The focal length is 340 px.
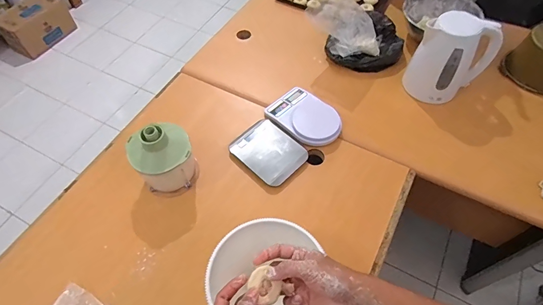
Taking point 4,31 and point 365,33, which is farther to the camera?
point 4,31

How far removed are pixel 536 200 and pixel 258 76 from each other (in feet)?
2.60

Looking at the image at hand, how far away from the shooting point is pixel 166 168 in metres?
0.73

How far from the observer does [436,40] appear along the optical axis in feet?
2.80

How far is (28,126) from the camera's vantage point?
176.5 cm

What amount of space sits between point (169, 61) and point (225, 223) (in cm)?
150.2

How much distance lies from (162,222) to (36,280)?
286 millimetres

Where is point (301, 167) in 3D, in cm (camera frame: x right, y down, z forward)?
(7.4, 3.8, 85.9)

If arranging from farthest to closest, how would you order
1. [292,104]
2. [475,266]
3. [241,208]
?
1. [475,266]
2. [292,104]
3. [241,208]

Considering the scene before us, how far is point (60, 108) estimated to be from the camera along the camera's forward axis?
1.80m

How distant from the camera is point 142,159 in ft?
2.38

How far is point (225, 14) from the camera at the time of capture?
2279 millimetres

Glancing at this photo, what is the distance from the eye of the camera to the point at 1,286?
720mm

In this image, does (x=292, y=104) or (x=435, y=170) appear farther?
(x=292, y=104)

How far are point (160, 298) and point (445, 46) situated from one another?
0.88m

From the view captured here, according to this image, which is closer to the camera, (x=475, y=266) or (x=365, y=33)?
(x=365, y=33)

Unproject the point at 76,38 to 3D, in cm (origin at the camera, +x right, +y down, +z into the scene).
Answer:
(-121.0, -70.6, 213.3)

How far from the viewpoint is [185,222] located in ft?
2.59

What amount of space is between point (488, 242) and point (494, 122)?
0.55 meters

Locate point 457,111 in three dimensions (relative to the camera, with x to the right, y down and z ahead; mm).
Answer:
(522, -116, 964)

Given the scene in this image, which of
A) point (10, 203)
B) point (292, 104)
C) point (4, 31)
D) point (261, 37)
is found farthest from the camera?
point (4, 31)

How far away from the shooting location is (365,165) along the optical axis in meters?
0.86

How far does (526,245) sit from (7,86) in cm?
257.3
